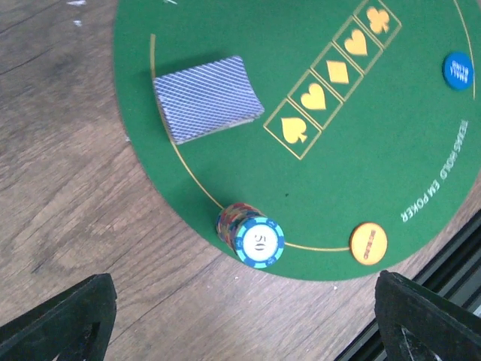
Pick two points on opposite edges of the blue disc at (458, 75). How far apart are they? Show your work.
Actual size ~ 5.0 cm
Edge pixels: (458, 52), (458, 89)
Apparent size = 89 - 52 = 37 px
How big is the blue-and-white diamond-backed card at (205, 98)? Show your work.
Actual size ~ 8.7 cm
Edge pixels: (162, 112), (250, 85)
Apparent size = sqrt((250 - 162)**2 + (112 - 85)**2) = 92 px
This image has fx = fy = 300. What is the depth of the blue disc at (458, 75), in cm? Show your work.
Depth = focal length * actual size / apparent size = 300 * 5.0 / 37 = 40.5 cm
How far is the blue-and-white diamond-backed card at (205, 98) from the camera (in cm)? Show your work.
Depth = focal length * actual size / apparent size = 300 * 8.7 / 92 = 28.4 cm
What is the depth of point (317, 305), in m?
0.333
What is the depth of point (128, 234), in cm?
28.5
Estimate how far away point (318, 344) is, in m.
0.332
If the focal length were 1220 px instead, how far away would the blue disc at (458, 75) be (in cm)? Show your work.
Depth = focal length * actual size / apparent size = 1220 * 5.0 / 37 = 164.9 cm
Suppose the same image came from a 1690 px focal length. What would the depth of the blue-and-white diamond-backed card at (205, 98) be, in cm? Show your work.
Depth = focal length * actual size / apparent size = 1690 * 8.7 / 92 = 159.8 cm
